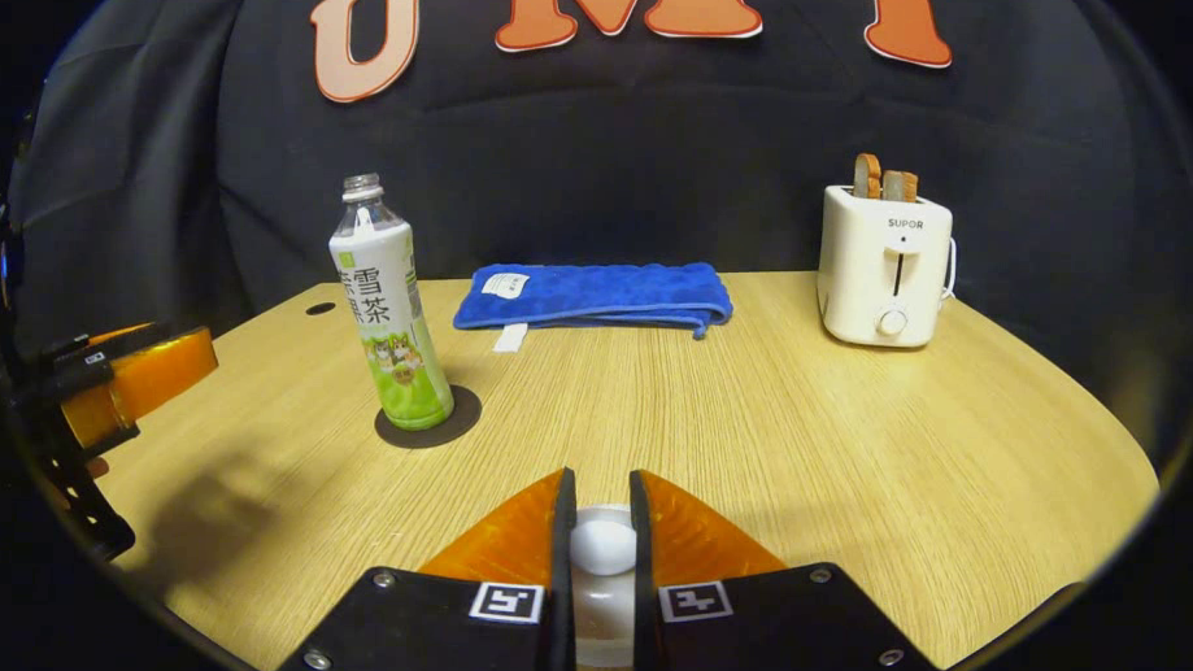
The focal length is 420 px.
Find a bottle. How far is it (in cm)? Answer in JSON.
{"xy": [370, 245], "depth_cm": 24.1}
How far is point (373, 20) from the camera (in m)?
0.492
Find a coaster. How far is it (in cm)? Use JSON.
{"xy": [429, 436], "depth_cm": 30.1}
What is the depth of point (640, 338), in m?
0.476
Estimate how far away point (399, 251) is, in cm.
25.8
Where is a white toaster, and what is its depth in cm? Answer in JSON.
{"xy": [889, 245], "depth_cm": 33.4}
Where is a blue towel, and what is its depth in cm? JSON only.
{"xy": [653, 293], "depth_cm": 53.2}
